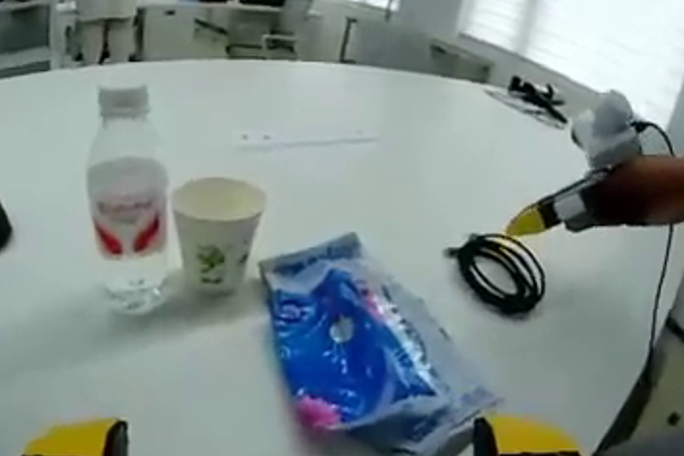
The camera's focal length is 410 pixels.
Which is smaller in the real world: the paper cup or the blue packet?
The paper cup
From the camera's view, compared with the paper cup, is the blue packet right or left?
Right
Imagine sliding the blue packet at pixel 373,371 to where the bottle at pixel 128,180 is: how far left/right, up/down and forward/back does it go, by the camera's axes?
0.158 m left, 0.126 m up, 0.024 m back
To get the blue packet to the paper cup, which way does it have to go in the frame: down or up?
Up
